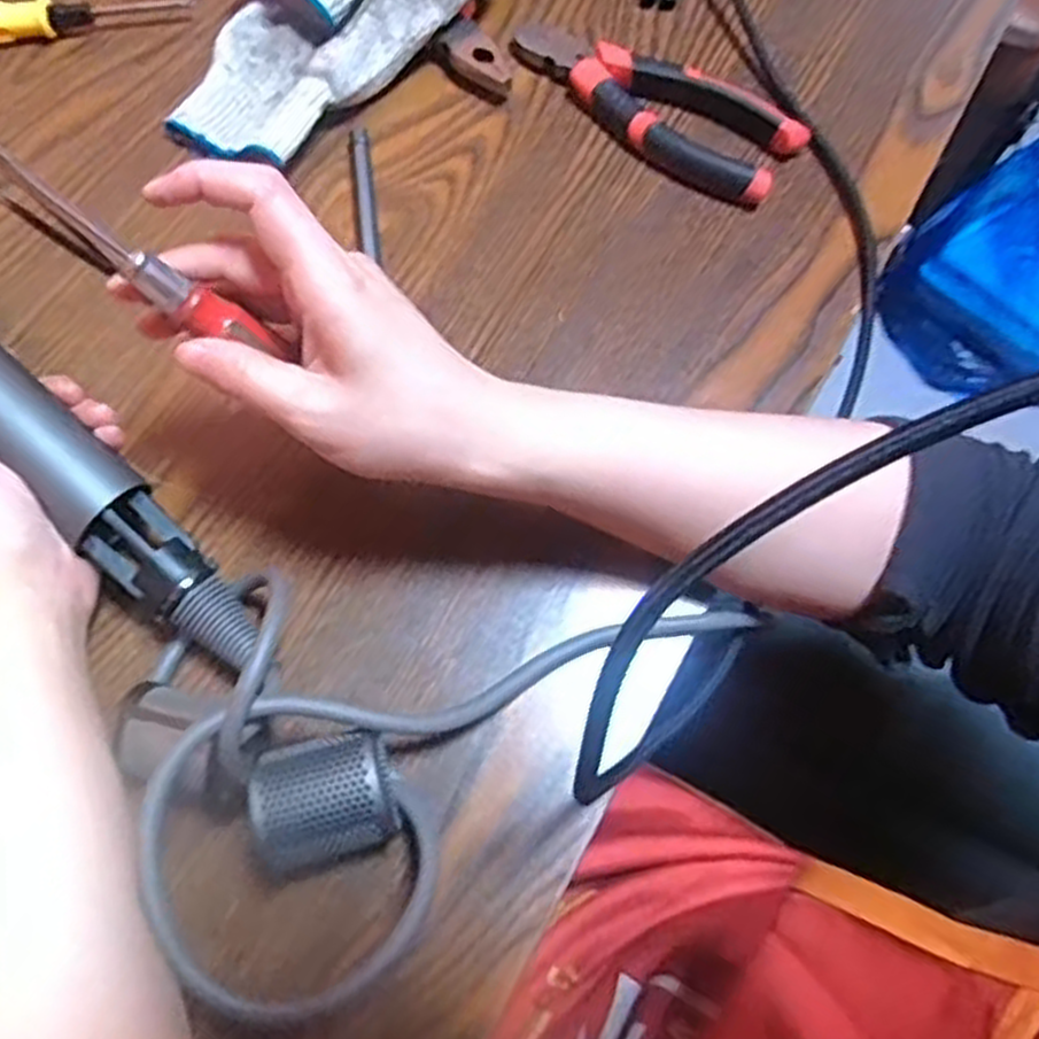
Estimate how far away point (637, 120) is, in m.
0.451
